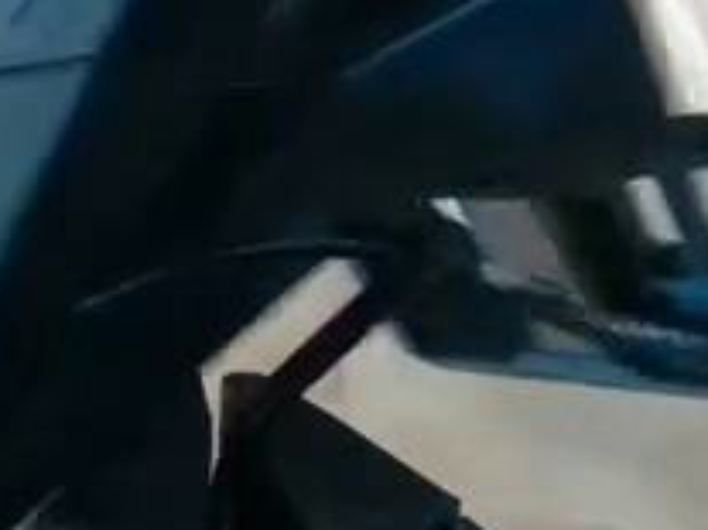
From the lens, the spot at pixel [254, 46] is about 8.7 cm away.
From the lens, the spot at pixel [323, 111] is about 9.5 cm away.
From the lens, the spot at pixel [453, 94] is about 10.1 cm away.
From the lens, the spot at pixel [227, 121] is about 8.7 cm away.
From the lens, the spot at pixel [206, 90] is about 8.4 cm away.
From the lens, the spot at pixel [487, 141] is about 10.6 cm away.
